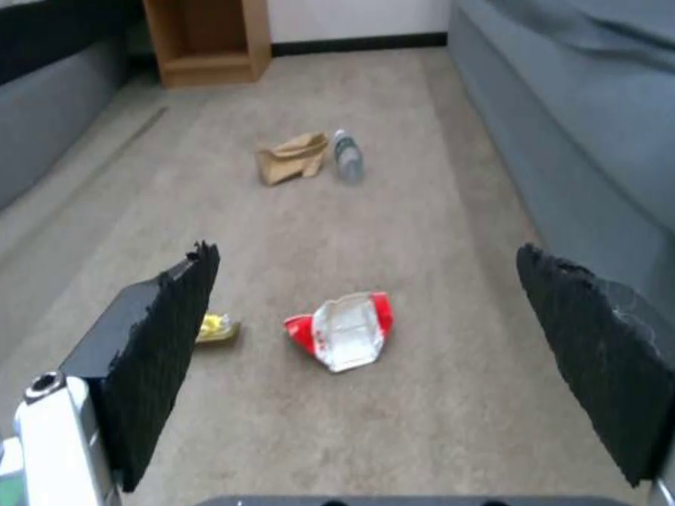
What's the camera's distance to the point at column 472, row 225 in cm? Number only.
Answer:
74.5
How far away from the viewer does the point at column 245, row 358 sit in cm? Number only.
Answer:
55.3
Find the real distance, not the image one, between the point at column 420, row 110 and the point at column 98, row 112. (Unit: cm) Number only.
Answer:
114.6
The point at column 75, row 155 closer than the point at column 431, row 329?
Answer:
no
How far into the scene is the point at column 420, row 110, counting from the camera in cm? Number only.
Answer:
118.5
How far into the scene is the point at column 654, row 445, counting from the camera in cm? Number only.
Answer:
7.7
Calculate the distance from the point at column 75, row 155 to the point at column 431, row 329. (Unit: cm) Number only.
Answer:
113.8
